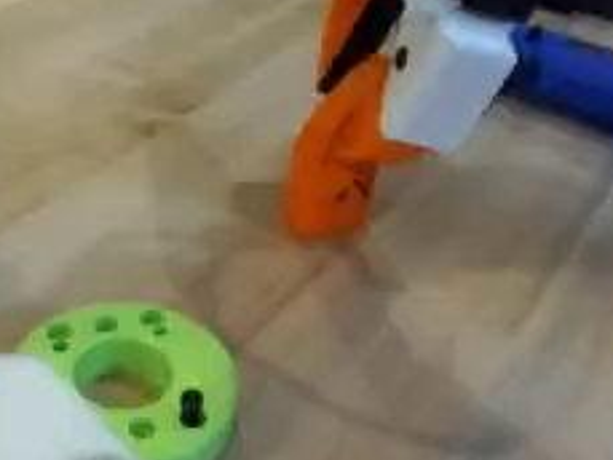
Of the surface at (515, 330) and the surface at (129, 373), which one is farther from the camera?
surface at (515, 330)
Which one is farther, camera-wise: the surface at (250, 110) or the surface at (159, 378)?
surface at (250, 110)
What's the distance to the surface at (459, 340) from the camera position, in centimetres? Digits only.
44.5
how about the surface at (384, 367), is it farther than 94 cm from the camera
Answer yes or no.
no
